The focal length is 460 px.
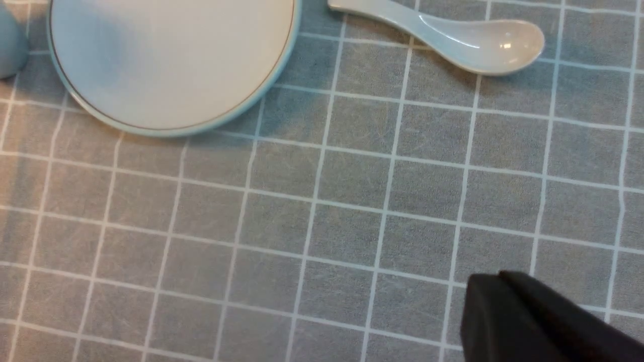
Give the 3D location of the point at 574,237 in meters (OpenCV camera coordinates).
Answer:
(0.154, 0.030, 0.290)

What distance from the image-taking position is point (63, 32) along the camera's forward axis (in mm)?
326

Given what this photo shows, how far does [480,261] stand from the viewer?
0.965 ft

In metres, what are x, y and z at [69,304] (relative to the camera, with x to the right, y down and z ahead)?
(-0.181, 0.080, 0.318)

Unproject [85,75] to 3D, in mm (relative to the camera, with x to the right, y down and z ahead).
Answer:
(-171, -80, 321)

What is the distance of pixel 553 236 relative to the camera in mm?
291

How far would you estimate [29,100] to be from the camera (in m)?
0.34

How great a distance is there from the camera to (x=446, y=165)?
0.30 metres

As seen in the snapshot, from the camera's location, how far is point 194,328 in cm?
30.7

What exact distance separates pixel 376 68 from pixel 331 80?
0.03m

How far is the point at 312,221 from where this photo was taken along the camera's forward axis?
1.007 feet

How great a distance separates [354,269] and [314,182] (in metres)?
0.06

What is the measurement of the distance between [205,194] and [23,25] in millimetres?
196

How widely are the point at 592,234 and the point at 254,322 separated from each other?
0.22 meters

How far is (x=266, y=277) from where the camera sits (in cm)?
30.6

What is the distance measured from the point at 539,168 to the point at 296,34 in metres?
0.18

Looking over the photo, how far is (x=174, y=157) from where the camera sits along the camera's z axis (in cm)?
32.1

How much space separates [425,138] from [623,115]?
127 millimetres
